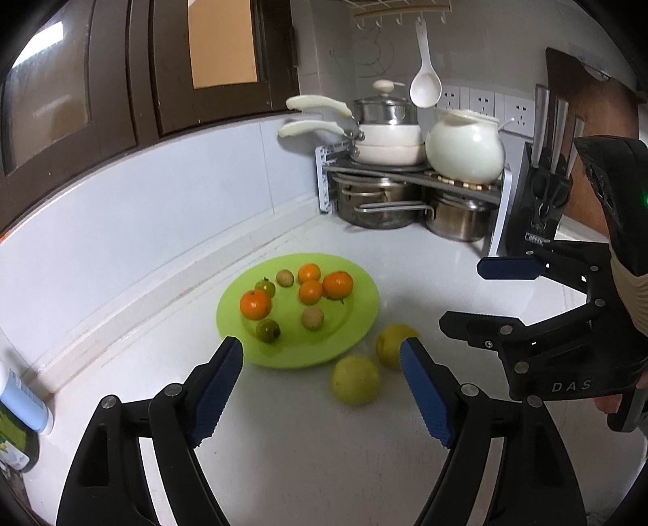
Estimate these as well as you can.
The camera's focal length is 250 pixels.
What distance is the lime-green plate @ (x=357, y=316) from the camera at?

approx. 12.0 inches

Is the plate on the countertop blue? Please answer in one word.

No

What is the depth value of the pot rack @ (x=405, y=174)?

approx. 16.6 inches

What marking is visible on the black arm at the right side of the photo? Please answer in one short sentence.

The arm is marked with the light-coloured letters "DAS".

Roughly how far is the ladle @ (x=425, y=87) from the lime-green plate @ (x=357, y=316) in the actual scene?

approx. 18.3 inches

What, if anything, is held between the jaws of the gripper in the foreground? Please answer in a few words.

Nothing; the jaws are empty.

